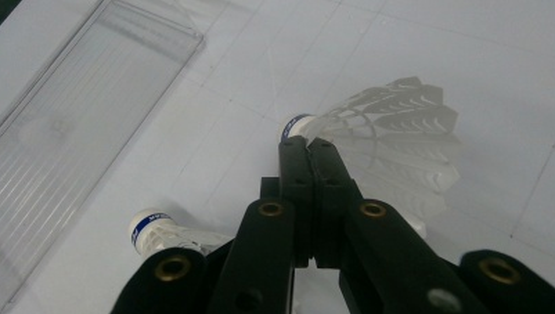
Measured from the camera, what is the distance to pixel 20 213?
23.6cm

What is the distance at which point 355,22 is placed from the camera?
0.208 m

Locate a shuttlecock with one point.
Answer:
(382,127)

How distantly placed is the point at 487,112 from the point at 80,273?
0.895 feet

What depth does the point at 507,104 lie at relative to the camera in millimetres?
162

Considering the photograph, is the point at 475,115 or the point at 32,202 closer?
the point at 475,115

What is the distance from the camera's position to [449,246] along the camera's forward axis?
0.148 meters

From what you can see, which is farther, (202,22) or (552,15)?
(202,22)

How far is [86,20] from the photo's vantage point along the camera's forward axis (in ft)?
0.984

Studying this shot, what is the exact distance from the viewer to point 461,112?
168 millimetres

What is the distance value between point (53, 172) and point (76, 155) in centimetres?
2.4

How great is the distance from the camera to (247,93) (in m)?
0.214

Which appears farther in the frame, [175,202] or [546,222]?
[175,202]

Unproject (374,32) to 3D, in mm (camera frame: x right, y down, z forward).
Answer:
(65, -84, 201)

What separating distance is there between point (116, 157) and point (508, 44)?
0.271 m

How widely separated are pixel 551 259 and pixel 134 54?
31.0cm

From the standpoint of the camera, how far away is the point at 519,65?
16.7cm

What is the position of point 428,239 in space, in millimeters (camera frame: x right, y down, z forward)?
(76, 42, 150)
